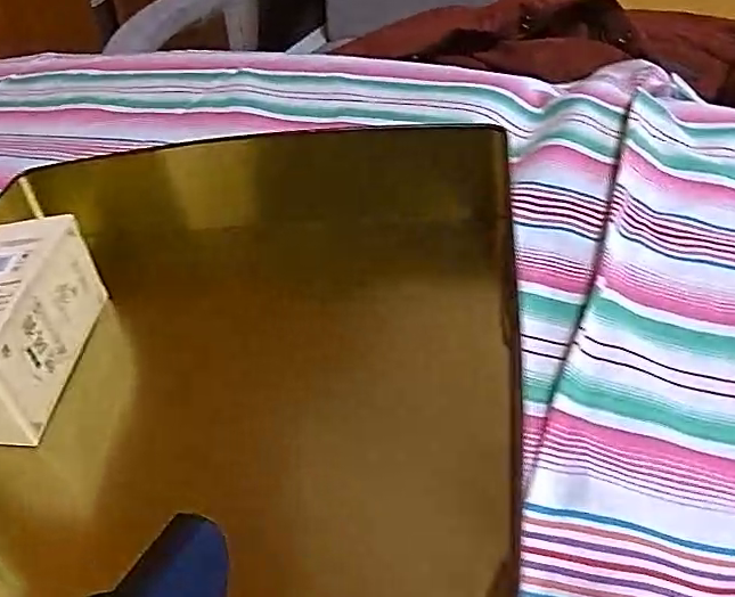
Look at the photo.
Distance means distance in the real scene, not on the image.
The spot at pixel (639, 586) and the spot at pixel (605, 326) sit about 11 cm from each other.
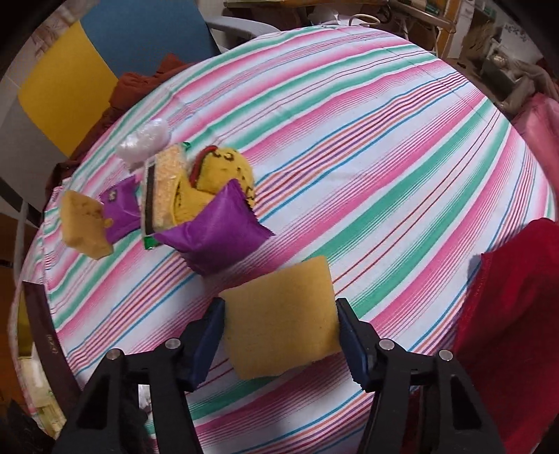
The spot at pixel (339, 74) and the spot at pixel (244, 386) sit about 34 cm from each other.
